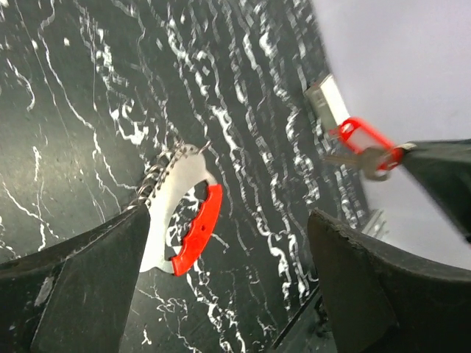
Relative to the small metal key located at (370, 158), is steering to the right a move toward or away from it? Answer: toward
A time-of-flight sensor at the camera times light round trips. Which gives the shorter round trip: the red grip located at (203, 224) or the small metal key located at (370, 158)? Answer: the small metal key
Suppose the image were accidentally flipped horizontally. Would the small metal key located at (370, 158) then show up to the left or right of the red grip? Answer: left
